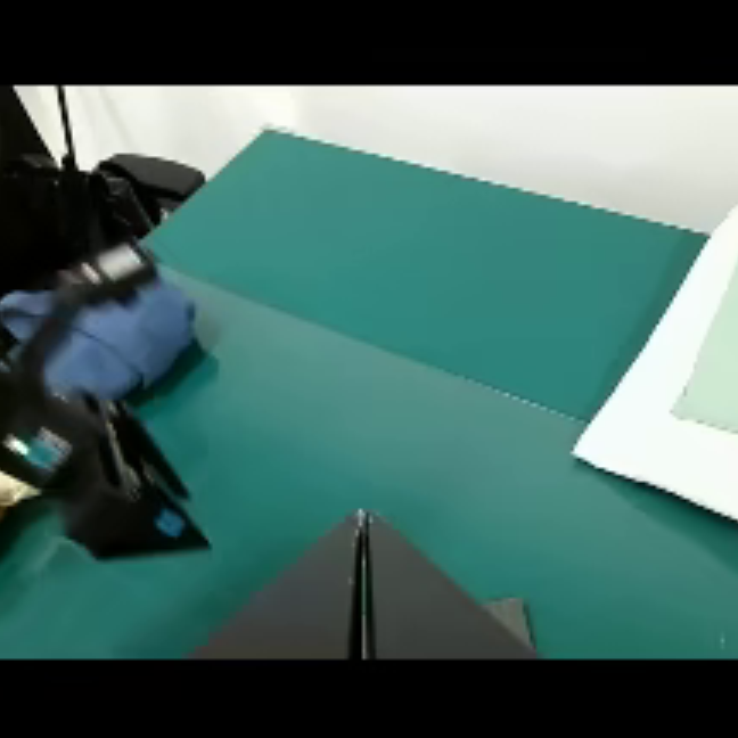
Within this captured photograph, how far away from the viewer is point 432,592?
123 millimetres

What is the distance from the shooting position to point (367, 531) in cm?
15.6

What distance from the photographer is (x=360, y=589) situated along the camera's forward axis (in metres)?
0.142

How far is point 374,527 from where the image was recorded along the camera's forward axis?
0.521 ft

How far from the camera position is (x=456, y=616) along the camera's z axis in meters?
0.115

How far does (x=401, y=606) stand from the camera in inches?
4.65
